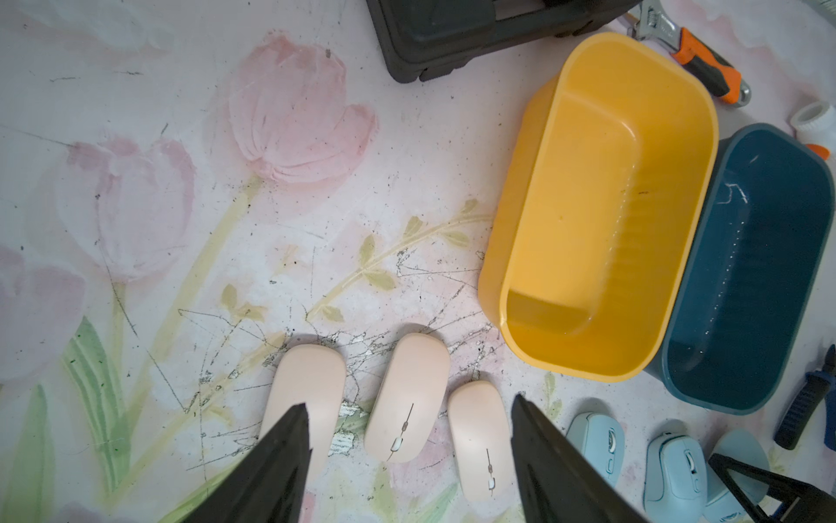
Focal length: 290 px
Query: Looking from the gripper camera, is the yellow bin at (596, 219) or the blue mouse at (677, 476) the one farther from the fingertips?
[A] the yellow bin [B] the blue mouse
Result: B
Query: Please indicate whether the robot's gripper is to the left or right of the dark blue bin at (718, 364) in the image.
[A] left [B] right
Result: A
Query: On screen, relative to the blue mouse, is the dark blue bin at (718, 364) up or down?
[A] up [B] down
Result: A
